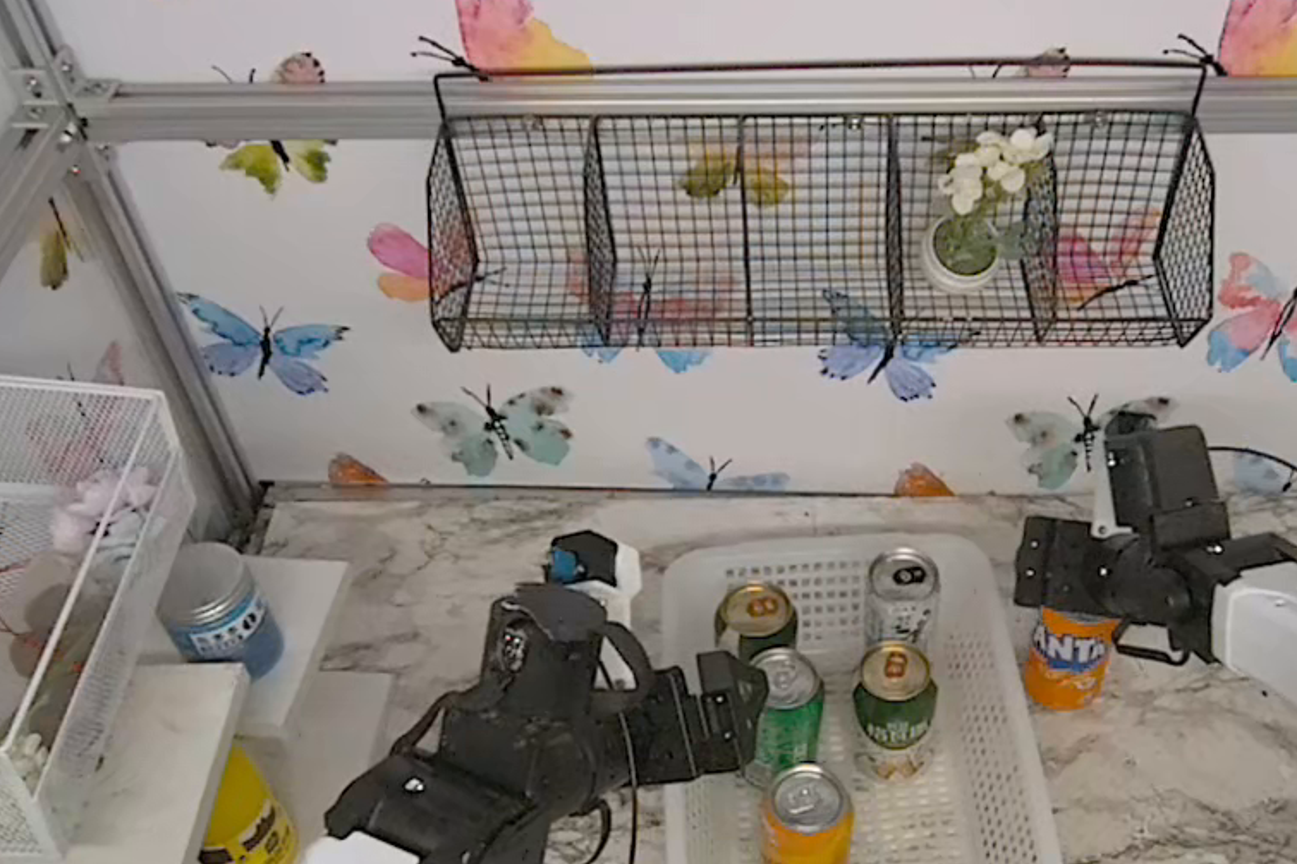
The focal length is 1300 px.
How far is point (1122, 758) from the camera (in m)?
1.047
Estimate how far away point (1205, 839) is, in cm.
100.0
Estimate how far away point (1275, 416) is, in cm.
117.9
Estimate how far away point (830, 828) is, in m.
0.879
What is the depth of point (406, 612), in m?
1.150
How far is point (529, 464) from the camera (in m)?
1.242
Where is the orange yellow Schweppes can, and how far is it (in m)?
(808, 813), 0.886 m
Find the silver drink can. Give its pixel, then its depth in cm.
(902, 583), 97.5 cm
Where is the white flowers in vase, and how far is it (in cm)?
(962, 248), 97.6 cm
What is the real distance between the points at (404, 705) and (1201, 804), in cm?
65.5
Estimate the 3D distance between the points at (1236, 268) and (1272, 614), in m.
0.498
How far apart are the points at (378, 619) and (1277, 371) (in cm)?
82.8
